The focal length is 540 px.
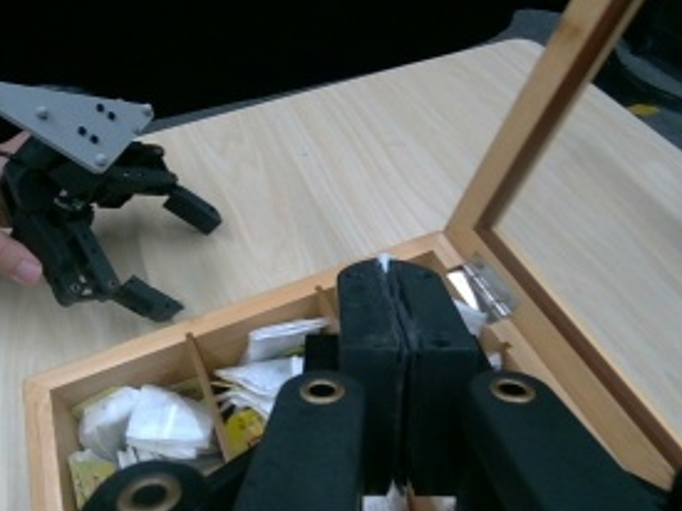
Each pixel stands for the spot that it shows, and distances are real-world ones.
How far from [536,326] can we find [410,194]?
20.0 centimetres

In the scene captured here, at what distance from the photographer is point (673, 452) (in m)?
0.210

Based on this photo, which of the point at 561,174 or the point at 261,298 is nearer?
the point at 261,298

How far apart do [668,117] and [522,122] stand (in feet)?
5.076

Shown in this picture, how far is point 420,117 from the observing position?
0.502m

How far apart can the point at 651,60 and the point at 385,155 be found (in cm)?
152.1

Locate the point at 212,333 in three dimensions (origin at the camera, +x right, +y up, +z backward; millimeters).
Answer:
(-65, -39, -269)

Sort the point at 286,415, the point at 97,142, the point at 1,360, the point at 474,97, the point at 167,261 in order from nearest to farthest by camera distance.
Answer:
1. the point at 286,415
2. the point at 97,142
3. the point at 1,360
4. the point at 167,261
5. the point at 474,97

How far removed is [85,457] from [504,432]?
0.771 ft

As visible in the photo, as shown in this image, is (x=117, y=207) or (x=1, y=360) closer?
(x=1, y=360)

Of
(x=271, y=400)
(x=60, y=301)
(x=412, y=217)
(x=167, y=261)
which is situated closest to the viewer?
(x=271, y=400)

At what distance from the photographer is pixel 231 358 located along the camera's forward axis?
0.939 feet

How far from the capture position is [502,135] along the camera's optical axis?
0.268m

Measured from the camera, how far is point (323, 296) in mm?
280

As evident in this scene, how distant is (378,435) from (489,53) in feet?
1.866

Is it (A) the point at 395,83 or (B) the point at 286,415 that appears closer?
(B) the point at 286,415

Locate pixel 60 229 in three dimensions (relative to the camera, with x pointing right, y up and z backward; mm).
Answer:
(-169, 16, -323)

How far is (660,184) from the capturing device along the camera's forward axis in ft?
1.440

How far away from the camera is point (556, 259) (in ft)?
1.277

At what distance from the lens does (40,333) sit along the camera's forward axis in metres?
0.354

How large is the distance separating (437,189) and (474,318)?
189 mm

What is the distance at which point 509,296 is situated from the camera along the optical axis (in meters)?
0.271

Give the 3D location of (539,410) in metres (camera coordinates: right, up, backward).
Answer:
(0.025, -0.019, -0.067)
